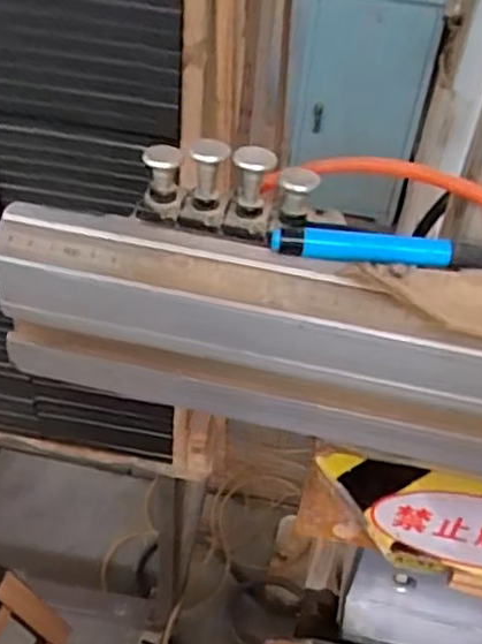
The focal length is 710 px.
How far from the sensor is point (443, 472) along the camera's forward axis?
13.61 inches

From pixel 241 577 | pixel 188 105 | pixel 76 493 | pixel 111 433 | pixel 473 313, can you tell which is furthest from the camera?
pixel 76 493

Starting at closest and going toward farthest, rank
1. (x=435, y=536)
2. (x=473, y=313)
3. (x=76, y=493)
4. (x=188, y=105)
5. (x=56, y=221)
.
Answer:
(x=473, y=313)
(x=56, y=221)
(x=435, y=536)
(x=188, y=105)
(x=76, y=493)

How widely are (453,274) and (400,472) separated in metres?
0.102

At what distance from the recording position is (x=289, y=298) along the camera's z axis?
31.5 centimetres

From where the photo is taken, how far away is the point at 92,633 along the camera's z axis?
4.913 feet

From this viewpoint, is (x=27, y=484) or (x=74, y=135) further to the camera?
(x=27, y=484)

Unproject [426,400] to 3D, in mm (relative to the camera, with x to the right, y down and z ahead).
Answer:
(84, 36, 322)

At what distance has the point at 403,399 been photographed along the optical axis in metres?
0.324

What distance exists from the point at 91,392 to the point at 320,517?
1.785ft

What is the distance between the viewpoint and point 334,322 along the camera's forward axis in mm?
309

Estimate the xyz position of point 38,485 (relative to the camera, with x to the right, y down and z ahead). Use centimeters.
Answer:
(-54.4, 43.8, 184.2)

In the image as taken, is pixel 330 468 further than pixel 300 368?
Yes

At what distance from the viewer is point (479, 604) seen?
45.1cm

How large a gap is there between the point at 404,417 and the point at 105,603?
1224 mm

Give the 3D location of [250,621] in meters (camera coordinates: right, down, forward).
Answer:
(0.022, 0.690, 1.566)

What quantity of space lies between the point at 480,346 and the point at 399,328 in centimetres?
3.3

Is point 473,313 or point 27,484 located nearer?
point 473,313

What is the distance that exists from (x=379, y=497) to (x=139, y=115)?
43.5 cm

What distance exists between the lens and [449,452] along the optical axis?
0.336 meters

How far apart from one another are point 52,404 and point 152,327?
0.633 metres

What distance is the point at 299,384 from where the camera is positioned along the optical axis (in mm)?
331

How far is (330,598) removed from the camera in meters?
0.533
